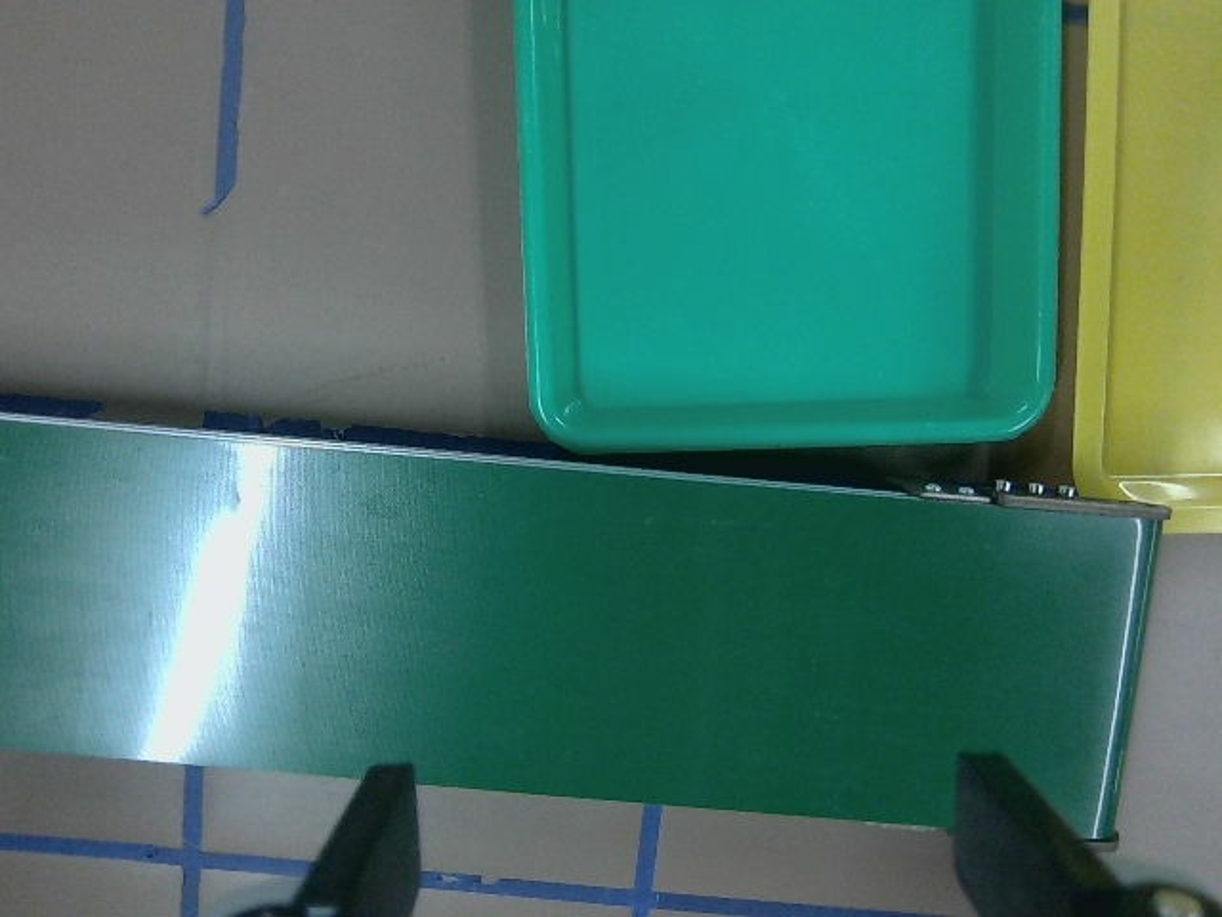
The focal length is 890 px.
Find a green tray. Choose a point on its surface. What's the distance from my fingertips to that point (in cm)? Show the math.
Where the fingertips would meet: at (680, 778), depth ≈ 16.0 cm
Green tray: at (791, 199), depth ≈ 43.6 cm
Ahead = object depth − fingertip depth = 43.6 − 16.0 = 27.6 cm
Right of the fingertips ≈ 7.5 cm
Down from the fingertips ≈ -18.5 cm
Total distance = √(ahead² + right² + down²) = √(27.6² + 7.5² + (-18.5)²) = 34.1 cm
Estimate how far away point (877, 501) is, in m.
0.388
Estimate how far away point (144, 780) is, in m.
0.475
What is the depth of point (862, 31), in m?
0.428
